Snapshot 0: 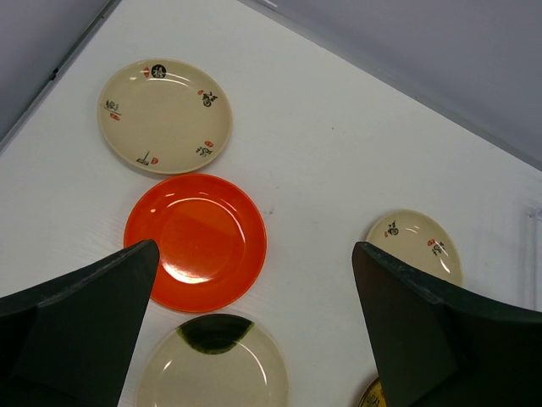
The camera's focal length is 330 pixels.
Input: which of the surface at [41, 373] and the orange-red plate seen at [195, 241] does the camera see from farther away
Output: orange-red plate seen at [195, 241]
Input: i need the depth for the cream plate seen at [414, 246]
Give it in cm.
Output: 44.9
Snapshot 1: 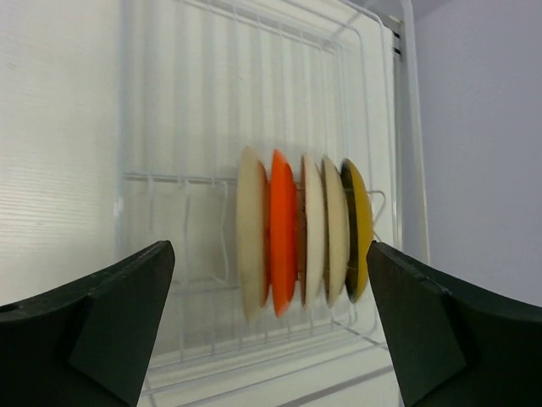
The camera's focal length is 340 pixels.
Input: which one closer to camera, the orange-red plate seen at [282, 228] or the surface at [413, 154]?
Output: orange-red plate seen at [282, 228]
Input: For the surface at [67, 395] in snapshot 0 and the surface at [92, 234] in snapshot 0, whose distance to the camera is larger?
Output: surface at [92, 234] in snapshot 0
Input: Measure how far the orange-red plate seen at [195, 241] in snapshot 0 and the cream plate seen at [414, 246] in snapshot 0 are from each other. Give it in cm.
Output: 29.1
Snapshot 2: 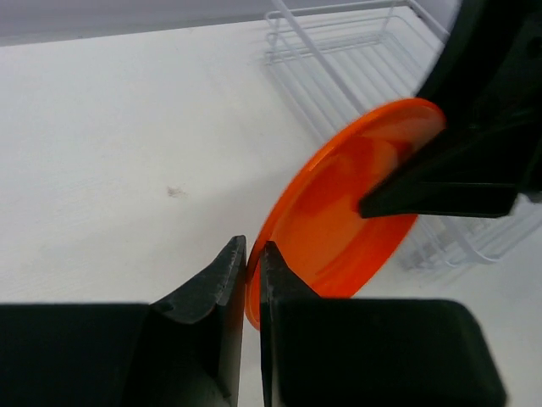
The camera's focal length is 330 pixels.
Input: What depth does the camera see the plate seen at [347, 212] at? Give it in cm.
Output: 19.7
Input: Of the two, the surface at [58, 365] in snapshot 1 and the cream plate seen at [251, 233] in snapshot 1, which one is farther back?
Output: cream plate seen at [251, 233] in snapshot 1
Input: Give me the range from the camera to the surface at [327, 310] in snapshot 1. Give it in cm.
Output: 41.8
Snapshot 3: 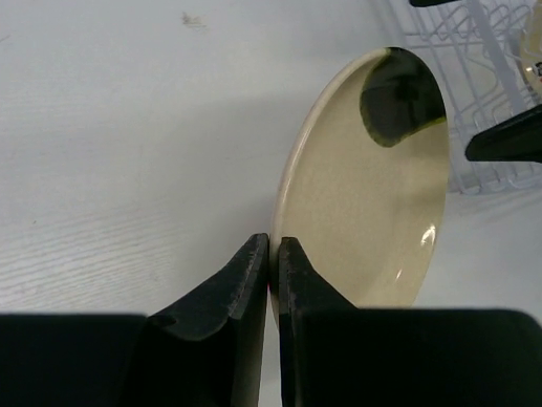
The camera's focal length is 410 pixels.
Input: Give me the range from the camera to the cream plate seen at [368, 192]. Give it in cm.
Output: 19.4
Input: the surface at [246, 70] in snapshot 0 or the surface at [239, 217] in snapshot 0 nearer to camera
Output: surface at [239, 217] in snapshot 0
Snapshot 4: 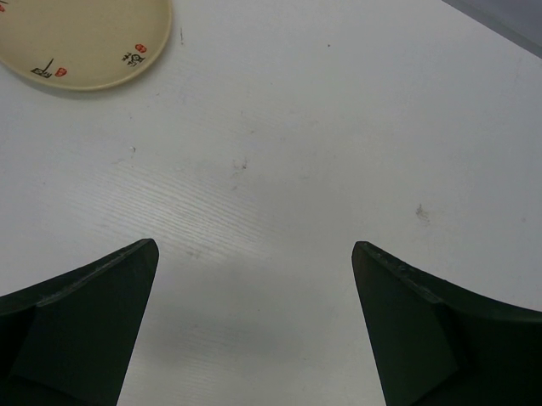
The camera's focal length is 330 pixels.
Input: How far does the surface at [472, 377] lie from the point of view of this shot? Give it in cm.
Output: 6.4
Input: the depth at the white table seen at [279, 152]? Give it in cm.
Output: 31.4
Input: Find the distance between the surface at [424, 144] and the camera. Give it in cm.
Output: 36.0
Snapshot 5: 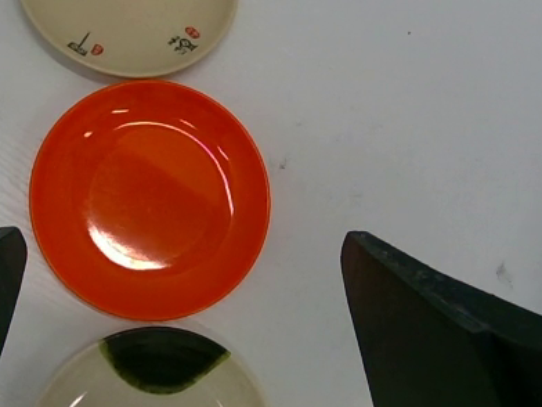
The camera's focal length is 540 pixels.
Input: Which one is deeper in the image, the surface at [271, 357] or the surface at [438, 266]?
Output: surface at [438, 266]
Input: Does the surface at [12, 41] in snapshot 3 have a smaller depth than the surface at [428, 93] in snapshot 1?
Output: Yep
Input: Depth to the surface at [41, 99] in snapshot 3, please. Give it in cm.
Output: 27.7
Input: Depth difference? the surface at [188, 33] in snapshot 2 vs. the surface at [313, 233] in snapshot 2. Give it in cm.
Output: 29.8
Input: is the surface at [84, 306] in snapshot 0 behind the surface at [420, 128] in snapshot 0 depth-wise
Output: Nope
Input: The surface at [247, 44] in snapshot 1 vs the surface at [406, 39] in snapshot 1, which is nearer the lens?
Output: surface at [247, 44] in snapshot 1
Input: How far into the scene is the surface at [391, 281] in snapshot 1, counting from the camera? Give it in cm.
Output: 11.8
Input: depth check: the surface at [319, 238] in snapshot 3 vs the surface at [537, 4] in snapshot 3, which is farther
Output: surface at [537, 4] in snapshot 3
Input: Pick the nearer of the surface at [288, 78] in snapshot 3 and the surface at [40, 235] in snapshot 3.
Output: surface at [40, 235] in snapshot 3
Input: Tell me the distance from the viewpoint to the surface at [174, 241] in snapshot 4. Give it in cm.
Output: 27.8
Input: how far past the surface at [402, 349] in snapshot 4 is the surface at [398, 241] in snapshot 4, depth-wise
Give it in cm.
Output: 23.9
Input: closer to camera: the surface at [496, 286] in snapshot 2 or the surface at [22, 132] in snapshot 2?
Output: surface at [22, 132] in snapshot 2
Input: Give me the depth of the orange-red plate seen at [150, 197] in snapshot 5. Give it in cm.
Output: 34.3
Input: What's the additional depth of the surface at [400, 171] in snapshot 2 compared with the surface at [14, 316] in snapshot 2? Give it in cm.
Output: 14.2
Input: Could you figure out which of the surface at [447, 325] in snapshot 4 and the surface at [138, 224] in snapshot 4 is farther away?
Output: surface at [138, 224] in snapshot 4
